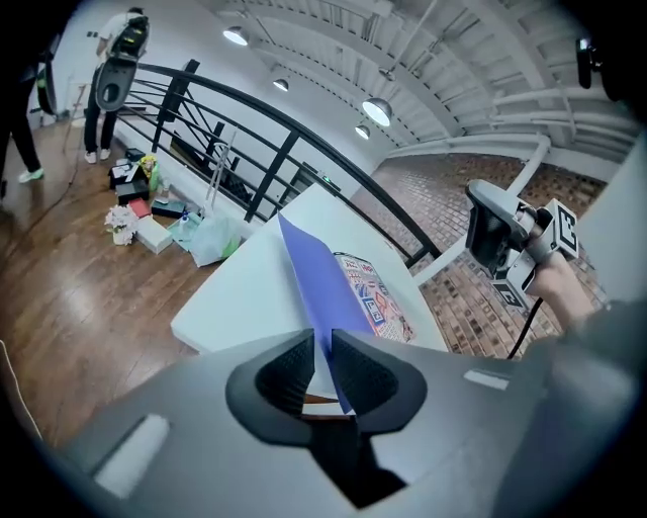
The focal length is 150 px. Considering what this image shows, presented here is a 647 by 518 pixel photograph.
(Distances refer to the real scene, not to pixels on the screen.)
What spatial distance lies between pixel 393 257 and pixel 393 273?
0.18m

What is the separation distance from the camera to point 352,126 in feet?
14.48

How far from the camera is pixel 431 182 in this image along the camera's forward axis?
1.96 meters

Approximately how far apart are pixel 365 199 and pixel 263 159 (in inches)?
164.60

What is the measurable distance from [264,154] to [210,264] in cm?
594.8

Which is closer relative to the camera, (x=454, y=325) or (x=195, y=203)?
(x=454, y=325)

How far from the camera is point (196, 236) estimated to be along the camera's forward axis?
72.9cm

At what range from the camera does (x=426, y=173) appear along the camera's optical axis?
7.240 ft

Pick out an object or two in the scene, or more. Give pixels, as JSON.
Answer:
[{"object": "blue cover", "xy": [308, 278]}]

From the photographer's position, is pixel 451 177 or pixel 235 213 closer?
pixel 235 213

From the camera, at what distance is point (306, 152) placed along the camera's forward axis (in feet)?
17.10

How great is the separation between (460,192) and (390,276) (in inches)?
71.47

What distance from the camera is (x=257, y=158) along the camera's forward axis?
5017mm

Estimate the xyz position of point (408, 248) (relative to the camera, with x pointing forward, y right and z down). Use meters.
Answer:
(1.725, 1.027, -0.110)

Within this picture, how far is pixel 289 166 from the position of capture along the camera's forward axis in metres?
5.62

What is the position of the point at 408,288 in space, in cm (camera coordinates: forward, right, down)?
(51.3, 30.9, 11.6)

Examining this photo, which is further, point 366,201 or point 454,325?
point 366,201

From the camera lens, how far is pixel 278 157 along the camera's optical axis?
953 mm
